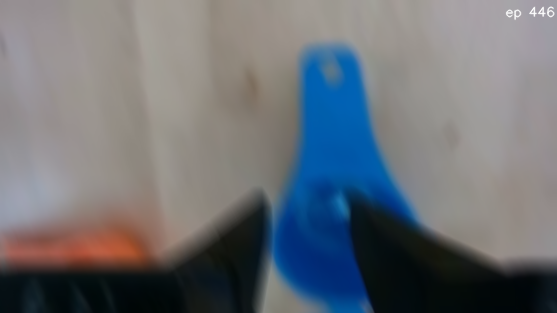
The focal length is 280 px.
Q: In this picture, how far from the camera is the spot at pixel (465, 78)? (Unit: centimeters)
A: 16.5
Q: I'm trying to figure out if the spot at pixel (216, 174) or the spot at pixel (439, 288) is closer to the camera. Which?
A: spot at pixel (439, 288)
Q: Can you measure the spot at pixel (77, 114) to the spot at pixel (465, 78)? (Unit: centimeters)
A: 25.3
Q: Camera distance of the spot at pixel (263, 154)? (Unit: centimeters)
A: 18.9
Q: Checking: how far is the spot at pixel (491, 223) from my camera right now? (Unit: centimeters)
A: 18.8
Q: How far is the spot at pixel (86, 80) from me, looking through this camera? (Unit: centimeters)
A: 18.7
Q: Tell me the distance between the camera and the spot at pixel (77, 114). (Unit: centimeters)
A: 19.4
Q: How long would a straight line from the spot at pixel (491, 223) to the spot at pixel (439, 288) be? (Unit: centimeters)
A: 17.6
